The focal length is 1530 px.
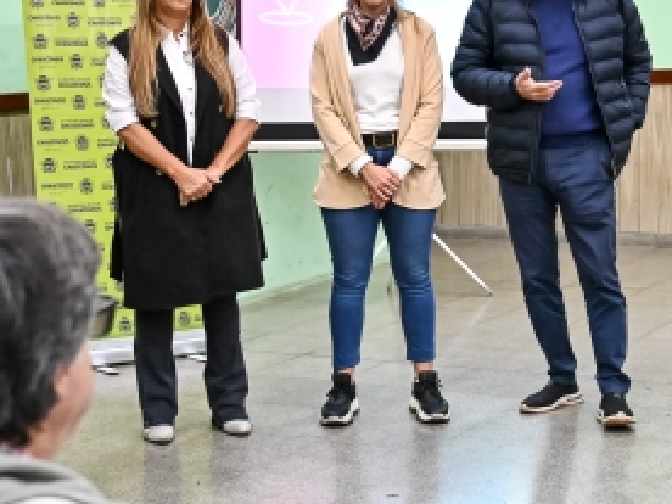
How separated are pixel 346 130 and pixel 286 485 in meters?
1.12

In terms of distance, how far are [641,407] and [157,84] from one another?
1778mm

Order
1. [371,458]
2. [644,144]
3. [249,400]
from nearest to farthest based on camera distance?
[371,458], [249,400], [644,144]

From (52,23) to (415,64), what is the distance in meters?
1.69

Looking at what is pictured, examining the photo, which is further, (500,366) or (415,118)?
(500,366)

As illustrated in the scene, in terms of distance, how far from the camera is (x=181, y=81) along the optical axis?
4452mm

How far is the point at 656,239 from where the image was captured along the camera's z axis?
332 inches

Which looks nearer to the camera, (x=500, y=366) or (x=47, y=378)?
(x=47, y=378)

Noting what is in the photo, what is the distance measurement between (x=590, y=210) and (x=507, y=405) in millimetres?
735

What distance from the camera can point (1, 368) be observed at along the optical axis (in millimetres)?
1361

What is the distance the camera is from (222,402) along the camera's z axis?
4674 millimetres

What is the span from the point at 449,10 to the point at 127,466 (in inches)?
130

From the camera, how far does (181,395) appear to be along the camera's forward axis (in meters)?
5.22

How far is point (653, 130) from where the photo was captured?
836 centimetres

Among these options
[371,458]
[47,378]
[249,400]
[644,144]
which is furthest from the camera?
[644,144]

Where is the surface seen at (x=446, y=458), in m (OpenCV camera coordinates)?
(0.31, 0.58, 4.24)

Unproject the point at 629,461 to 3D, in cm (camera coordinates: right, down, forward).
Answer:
(80, 57, 411)

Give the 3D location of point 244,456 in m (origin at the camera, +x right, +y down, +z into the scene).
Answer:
(-0.26, 0.58, 4.39)

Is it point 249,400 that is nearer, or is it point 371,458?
point 371,458

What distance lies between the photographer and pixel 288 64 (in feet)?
21.5

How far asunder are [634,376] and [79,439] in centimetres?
187

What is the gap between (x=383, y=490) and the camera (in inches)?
157

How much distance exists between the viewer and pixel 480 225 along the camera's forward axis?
8.95m
